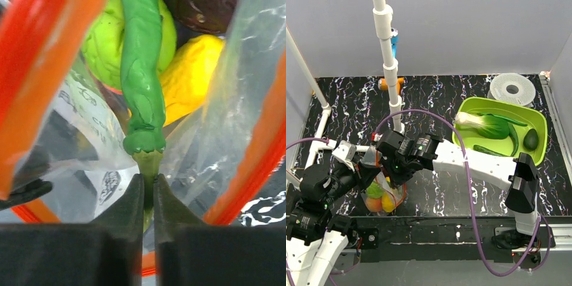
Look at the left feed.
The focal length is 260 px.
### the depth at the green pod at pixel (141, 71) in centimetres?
13.4 centimeters

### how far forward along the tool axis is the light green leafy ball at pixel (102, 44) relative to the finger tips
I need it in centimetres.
7.9 centimeters

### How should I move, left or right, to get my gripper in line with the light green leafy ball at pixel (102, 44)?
left

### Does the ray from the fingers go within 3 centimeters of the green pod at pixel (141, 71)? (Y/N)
N

